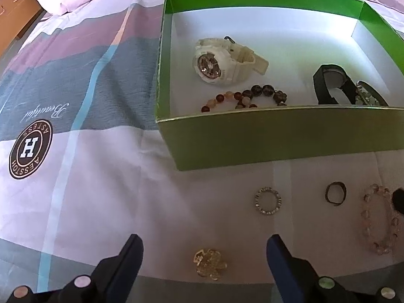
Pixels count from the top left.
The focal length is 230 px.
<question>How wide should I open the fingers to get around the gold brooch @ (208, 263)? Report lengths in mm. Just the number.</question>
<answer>25</answer>
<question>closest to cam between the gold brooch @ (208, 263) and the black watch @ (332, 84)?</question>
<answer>gold brooch</answer>
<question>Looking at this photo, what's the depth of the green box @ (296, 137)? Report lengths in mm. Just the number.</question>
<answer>151</answer>
